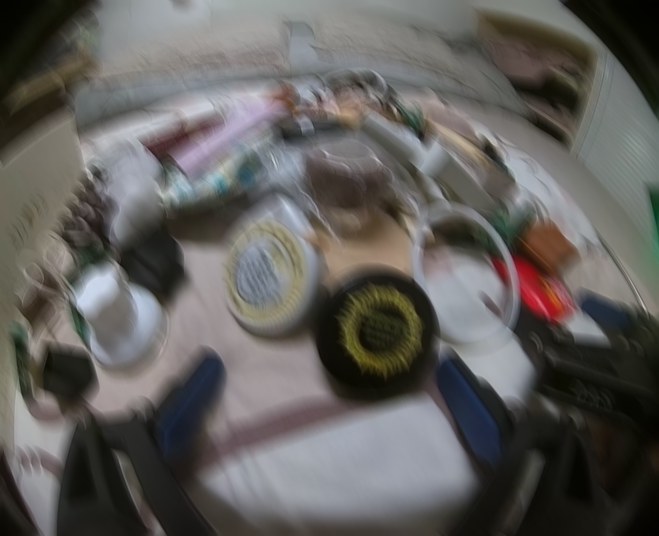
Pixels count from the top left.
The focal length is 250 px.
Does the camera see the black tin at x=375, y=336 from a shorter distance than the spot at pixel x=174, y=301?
Yes.
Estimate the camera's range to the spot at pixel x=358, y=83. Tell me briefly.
About 9.5 inches.
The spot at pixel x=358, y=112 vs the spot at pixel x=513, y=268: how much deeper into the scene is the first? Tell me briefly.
By about 3.5 inches.
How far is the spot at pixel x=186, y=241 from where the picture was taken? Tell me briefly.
The depth is 5.6 inches.
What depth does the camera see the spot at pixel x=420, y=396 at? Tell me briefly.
3.6 inches, roughly.
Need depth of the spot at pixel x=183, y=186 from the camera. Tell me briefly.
5.4 inches from the camera.
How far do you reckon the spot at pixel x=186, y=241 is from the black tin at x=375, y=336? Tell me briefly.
About 5.0 inches apart.
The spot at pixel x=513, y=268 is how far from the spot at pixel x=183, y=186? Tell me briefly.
Just about 8.4 inches.
